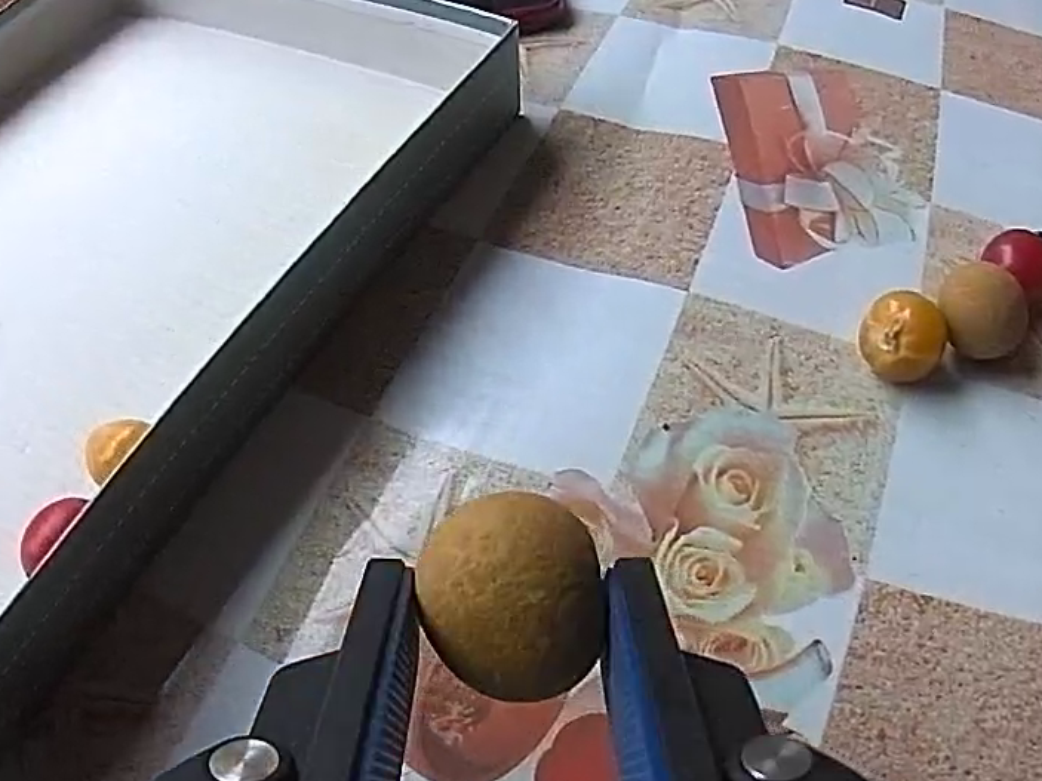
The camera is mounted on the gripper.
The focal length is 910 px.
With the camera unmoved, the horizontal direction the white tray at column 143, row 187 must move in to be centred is right.
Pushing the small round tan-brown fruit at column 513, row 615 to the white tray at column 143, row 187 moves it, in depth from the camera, farther
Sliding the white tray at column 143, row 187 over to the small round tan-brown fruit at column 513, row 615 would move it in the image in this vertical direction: down.
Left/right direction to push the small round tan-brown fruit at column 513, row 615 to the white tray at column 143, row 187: left.
